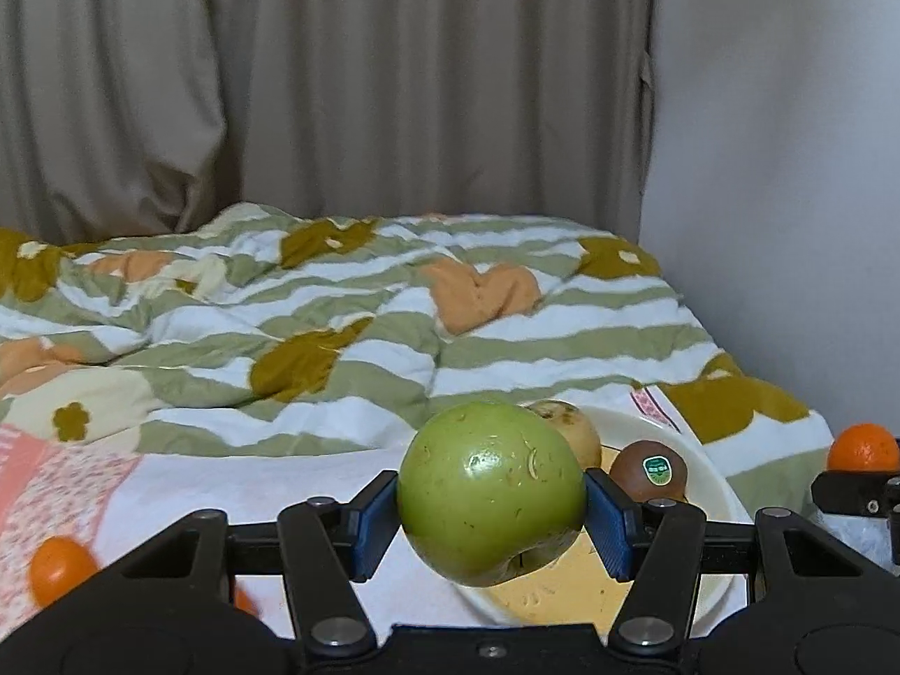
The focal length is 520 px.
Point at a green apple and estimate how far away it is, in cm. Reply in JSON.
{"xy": [490, 482], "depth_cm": 12.2}
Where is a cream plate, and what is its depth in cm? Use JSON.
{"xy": [571, 590], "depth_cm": 29.4}
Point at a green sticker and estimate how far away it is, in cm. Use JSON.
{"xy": [657, 467], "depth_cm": 32.3}
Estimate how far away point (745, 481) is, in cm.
52.3
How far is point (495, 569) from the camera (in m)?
0.125
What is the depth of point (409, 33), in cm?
109.7
